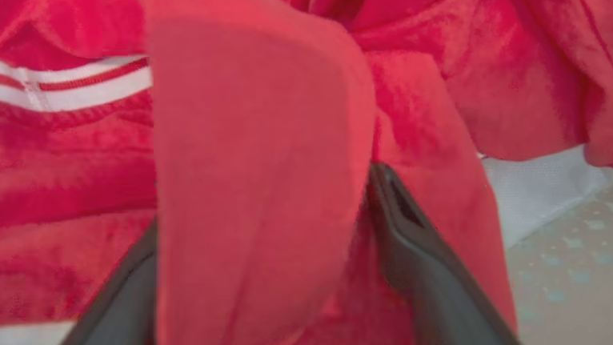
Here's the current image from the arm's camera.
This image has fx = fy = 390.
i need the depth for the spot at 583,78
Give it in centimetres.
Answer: Approximately 13.1 centimetres
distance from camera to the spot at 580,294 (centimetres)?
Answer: Approximately 15.1 centimetres
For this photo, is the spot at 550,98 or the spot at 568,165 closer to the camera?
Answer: The spot at 550,98
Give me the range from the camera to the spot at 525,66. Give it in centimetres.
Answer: Approximately 13.2 centimetres
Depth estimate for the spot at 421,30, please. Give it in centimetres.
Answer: Approximately 12.7 centimetres
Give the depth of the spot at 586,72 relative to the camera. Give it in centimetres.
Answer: Approximately 12.2 centimetres
